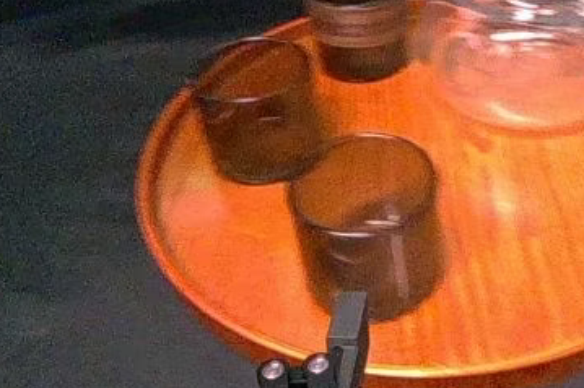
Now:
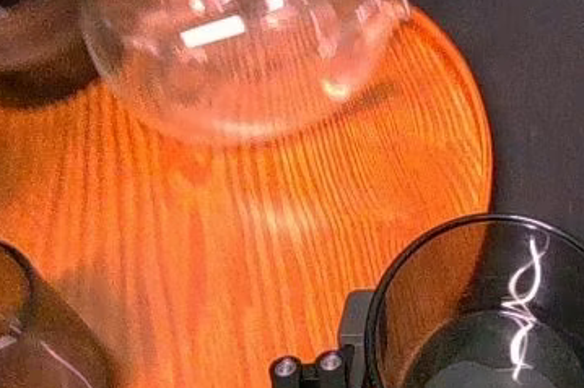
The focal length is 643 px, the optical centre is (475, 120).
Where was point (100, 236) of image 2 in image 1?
hidden
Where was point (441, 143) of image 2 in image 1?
out of view
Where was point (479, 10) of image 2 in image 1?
out of view
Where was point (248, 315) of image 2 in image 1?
[532, 243]
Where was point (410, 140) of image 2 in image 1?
out of view
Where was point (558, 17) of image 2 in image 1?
out of view
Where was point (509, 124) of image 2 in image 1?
out of view
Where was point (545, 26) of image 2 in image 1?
out of view
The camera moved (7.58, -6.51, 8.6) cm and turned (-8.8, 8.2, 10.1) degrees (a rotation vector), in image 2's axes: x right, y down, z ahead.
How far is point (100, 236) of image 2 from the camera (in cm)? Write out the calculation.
Same point in image 1: hidden, so can't triangulate
Depth ≈ 27.5 cm
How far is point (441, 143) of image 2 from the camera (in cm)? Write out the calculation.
Same point in image 1: out of view, so can't triangulate
Depth ≈ 30.6 cm
